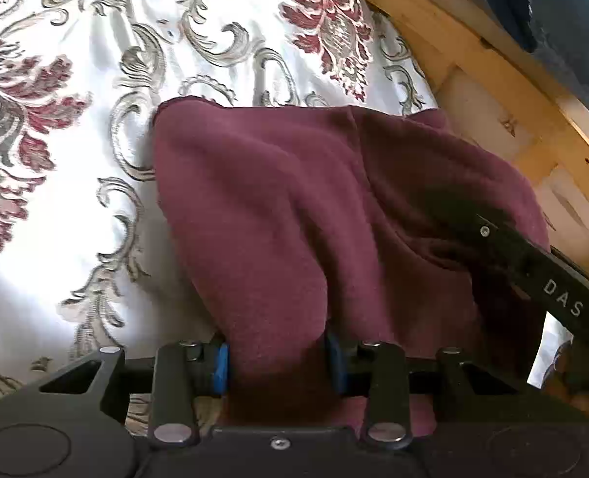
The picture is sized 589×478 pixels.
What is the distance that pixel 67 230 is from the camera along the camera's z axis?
19.3 centimetres

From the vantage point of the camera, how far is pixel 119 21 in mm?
249

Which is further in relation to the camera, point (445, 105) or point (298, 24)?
point (445, 105)

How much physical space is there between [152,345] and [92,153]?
0.137 metres

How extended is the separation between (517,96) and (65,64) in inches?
18.99

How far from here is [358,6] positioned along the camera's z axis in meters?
0.408

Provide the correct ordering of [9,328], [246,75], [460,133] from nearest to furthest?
1. [9,328]
2. [246,75]
3. [460,133]

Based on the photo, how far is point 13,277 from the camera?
16.1cm

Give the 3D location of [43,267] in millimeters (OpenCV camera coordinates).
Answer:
(-144, 16, 174)

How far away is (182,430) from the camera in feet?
0.197

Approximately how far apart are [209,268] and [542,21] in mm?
405

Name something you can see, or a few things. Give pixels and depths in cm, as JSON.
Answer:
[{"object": "small garment", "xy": [277, 196], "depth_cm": 15.9}, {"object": "flowered bedspread", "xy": [9, 206], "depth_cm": 17.5}]

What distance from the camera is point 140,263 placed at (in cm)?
21.1

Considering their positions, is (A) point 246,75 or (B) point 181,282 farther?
(A) point 246,75

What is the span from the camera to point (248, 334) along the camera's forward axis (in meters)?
0.136

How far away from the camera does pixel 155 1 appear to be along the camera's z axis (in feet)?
0.936

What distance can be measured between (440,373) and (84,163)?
0.239 metres

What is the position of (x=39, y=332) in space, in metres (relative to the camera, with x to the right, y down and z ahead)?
(-0.135, 0.050, 0.155)
